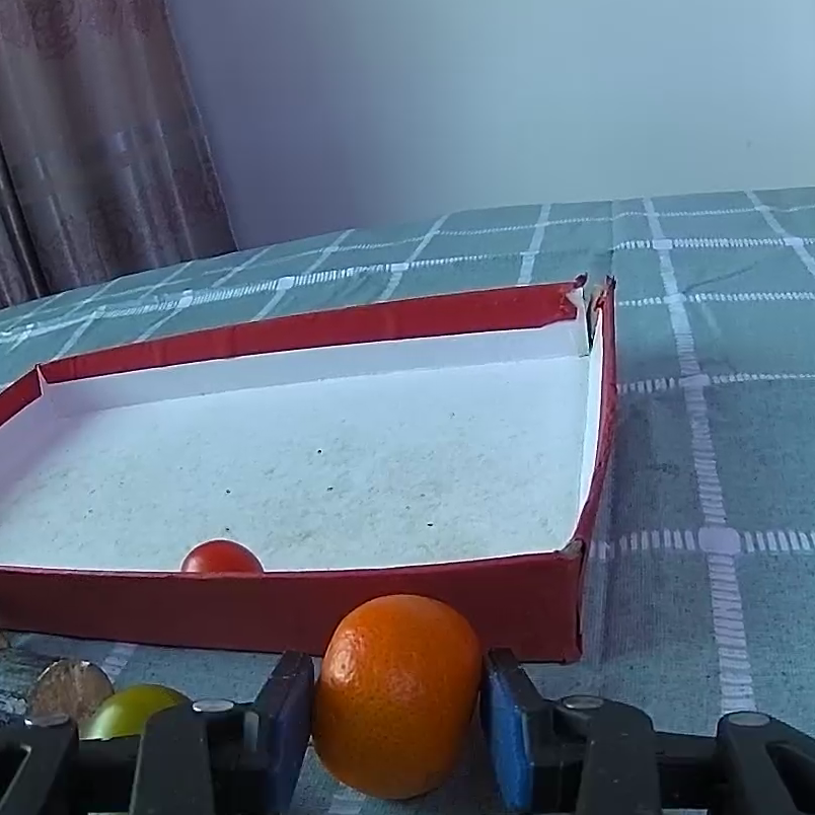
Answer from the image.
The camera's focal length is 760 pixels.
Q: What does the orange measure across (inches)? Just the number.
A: 1.1
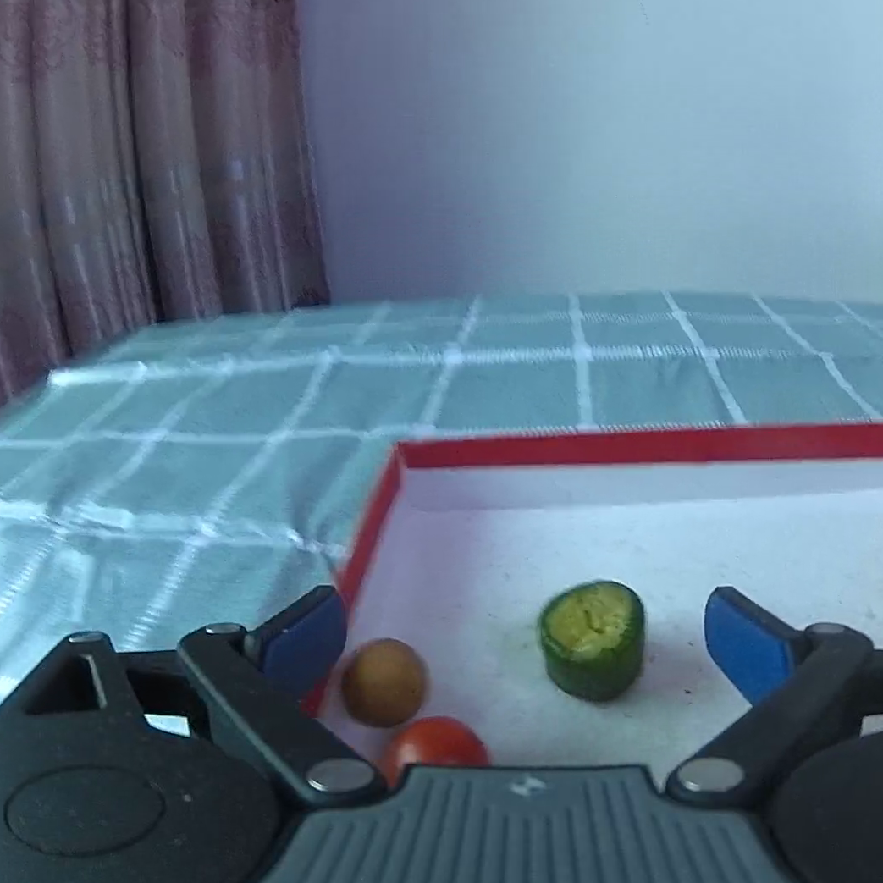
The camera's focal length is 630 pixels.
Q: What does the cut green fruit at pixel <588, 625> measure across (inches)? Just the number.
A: 1.2
